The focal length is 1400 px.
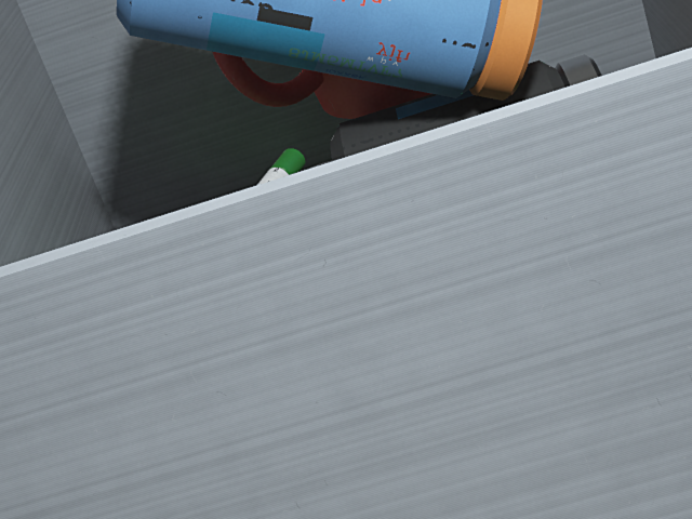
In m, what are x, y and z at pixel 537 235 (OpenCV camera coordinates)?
(0.041, -0.005, 0.302)

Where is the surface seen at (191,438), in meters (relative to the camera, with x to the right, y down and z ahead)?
(-0.035, 0.041, 0.321)

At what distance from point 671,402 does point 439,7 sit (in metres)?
0.222

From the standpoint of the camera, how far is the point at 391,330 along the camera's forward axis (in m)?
0.311

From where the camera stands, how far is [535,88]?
54.6 cm

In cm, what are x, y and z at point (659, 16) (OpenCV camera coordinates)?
(14.4, -11.2, 65.0)

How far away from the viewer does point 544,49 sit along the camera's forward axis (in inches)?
27.27

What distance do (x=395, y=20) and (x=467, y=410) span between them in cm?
21.7

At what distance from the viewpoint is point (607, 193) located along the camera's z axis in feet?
0.980

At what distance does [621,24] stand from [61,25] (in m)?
0.274

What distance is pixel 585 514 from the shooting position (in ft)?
1.092

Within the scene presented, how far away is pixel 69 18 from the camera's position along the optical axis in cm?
67.8

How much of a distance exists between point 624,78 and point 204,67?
425 mm

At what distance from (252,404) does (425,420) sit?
4.0cm

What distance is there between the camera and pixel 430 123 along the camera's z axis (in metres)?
0.549

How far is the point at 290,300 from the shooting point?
0.307 meters

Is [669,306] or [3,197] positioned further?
[3,197]

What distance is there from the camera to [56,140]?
66.9 cm

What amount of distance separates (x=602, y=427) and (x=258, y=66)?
1.329 feet
